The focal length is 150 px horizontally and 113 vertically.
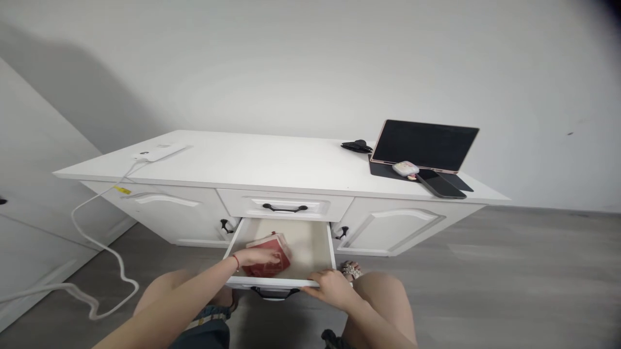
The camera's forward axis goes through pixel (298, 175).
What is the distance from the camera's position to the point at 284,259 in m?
0.547

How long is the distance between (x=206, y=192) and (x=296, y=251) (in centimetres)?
44.2

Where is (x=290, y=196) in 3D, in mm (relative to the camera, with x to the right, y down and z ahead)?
(-22, 81, 431)

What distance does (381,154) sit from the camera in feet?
1.733

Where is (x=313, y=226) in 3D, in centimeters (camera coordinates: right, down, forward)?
(7.3, 31.6, 70.1)

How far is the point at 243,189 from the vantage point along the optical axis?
41.2 centimetres

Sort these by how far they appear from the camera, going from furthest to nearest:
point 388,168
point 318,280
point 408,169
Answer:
point 388,168 > point 408,169 > point 318,280

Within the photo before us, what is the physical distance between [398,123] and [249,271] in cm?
81.3

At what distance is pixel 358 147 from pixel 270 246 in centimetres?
62.0

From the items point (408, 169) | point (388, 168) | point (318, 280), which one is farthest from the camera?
point (388, 168)

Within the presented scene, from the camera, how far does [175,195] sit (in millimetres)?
465

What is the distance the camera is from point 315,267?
538 mm

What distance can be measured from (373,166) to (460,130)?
0.900 ft

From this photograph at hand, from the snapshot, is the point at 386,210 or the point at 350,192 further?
the point at 386,210

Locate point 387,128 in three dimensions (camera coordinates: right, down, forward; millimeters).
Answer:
(297, -208, 501)

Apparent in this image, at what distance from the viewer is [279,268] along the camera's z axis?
0.525m

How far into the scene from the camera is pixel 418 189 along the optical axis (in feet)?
1.343

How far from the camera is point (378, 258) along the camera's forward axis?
840mm

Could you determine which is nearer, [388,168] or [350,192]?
[350,192]

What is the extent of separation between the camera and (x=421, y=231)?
1.969 ft

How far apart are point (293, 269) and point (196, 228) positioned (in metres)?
0.467

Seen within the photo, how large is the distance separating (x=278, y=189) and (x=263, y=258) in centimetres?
23.8
